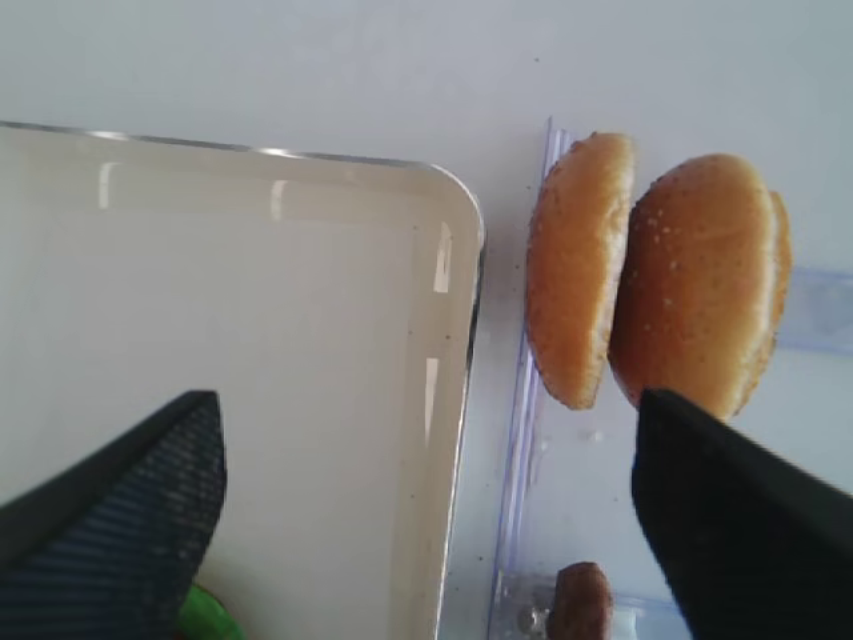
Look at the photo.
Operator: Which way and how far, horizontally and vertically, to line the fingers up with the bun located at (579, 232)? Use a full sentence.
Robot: In the wrist camera view, aligning the jaws with the bun located at (579, 232) takes a move of 4.3 cm to the right and 1.8 cm up.
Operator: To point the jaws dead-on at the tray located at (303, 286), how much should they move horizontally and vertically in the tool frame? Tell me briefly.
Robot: Go 5.5 cm to the left and 3.3 cm down.
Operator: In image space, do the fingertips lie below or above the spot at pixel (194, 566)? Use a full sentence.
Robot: In the photo, the fingertips are above the spot at pixel (194, 566).
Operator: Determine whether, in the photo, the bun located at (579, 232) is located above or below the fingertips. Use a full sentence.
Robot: In the photo, the bun located at (579, 232) is above the fingertips.
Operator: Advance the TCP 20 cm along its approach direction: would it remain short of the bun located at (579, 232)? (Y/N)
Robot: N
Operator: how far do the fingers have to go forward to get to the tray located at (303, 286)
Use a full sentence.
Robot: The along-axis distance from the fingertips to the tray located at (303, 286) works out to 16.8 cm.
